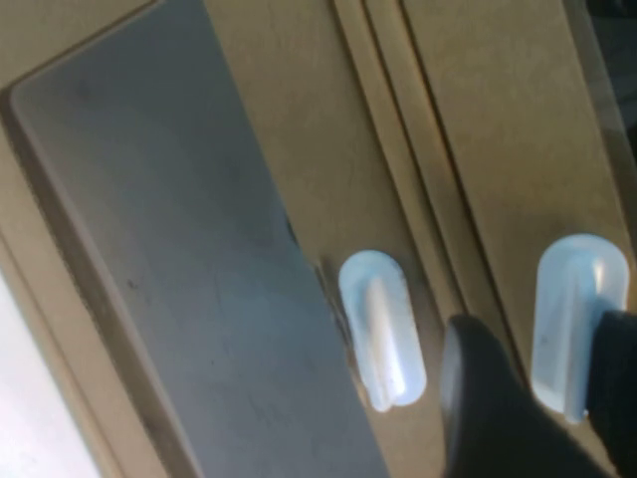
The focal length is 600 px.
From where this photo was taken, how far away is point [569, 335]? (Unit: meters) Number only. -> 0.118
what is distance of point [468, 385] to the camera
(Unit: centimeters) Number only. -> 8.6
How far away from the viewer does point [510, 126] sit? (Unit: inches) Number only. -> 4.6
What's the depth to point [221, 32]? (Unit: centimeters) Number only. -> 13.3
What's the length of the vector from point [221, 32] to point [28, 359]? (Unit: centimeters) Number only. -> 13.1
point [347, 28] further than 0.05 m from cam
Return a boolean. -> True
